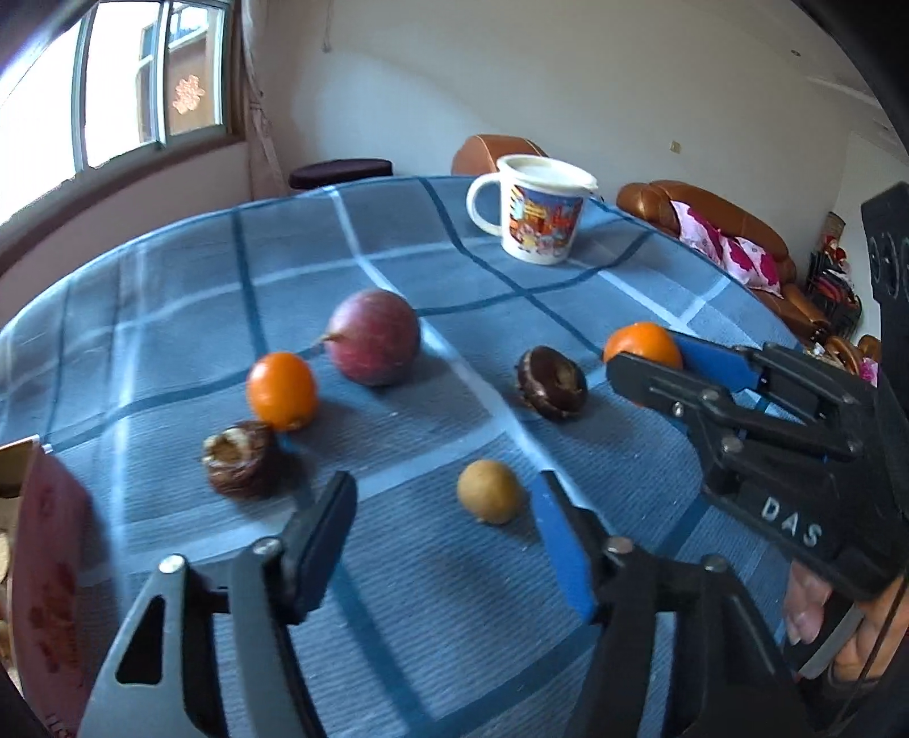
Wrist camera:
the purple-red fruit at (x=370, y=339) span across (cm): 4.7
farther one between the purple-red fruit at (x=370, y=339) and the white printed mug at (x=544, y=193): white printed mug
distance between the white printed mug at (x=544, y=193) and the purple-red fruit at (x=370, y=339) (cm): 21.7
